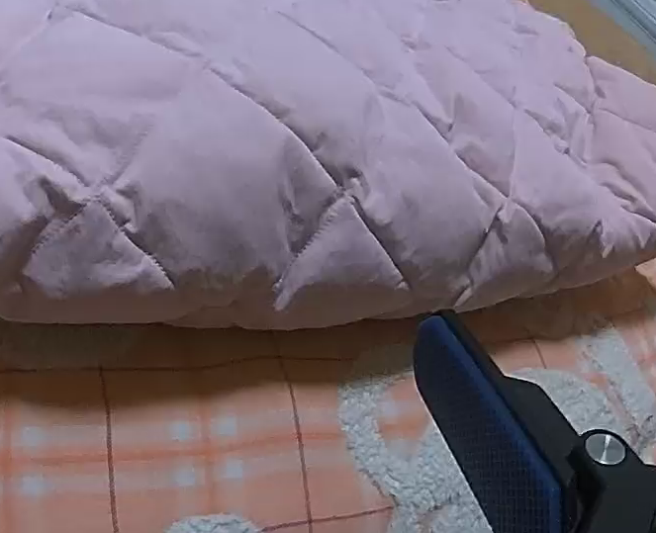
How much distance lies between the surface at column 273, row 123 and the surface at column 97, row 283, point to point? 3.5 inches.
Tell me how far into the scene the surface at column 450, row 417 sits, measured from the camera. 4.3 inches.
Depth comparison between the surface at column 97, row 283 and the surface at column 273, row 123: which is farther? The surface at column 273, row 123.
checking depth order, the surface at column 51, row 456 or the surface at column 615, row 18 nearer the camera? The surface at column 51, row 456.
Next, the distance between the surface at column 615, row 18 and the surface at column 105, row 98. 67.4 inches.
